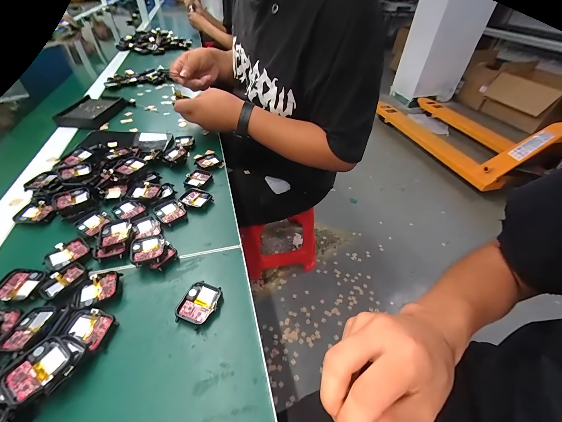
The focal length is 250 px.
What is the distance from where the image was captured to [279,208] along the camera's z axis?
736mm

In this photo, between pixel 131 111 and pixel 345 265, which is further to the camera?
pixel 345 265

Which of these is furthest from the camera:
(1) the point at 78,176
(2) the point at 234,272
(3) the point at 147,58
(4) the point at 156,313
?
(3) the point at 147,58

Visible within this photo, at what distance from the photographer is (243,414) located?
0.691ft

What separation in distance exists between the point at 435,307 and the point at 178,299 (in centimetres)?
27.5

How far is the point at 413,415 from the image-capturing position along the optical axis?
0.174m

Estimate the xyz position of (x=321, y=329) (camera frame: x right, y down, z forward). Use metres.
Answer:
(0.158, 0.462, 0.971)

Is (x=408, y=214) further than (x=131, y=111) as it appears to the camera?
Yes

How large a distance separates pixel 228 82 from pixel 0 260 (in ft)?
1.977

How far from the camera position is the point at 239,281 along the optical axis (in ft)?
0.971

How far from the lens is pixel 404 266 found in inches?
47.77

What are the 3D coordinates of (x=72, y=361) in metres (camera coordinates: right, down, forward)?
(-0.176, 0.127, 0.210)

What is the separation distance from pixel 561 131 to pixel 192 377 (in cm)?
209.0

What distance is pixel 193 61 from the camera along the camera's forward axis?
0.552m

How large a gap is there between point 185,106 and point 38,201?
11.03 inches

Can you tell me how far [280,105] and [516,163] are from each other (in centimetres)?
170.0

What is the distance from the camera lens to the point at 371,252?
4.176 feet

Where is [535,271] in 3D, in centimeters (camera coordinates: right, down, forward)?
(31.2, 7.4, 30.3)

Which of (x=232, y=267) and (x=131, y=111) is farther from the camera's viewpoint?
(x=131, y=111)

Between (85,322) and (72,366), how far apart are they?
0.048 meters

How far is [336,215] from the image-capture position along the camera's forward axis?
157.8 cm

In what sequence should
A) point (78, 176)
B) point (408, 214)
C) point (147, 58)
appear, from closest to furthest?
1. point (78, 176)
2. point (147, 58)
3. point (408, 214)

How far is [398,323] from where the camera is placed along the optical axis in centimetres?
18.9
